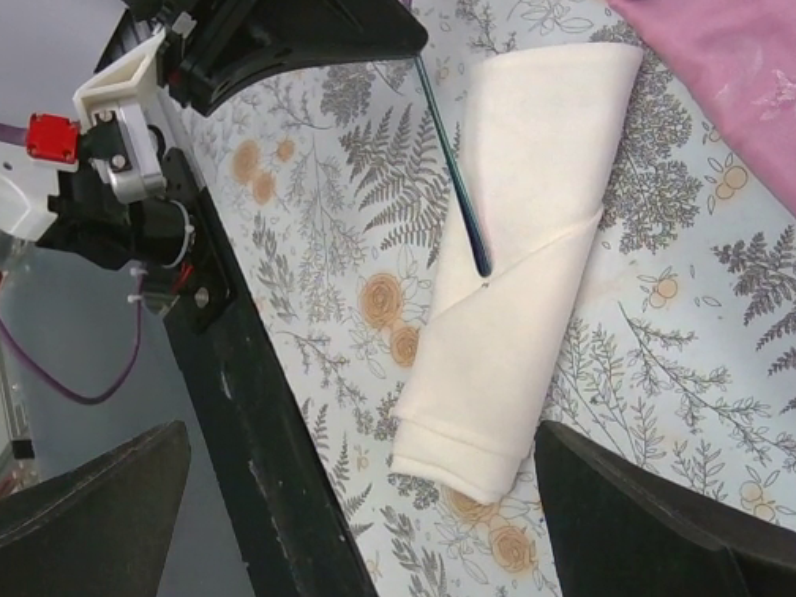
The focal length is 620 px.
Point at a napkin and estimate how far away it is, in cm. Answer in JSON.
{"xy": [545, 106], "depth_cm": 32.4}
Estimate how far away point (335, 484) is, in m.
0.465
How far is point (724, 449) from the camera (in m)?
0.294
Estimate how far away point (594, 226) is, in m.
0.325
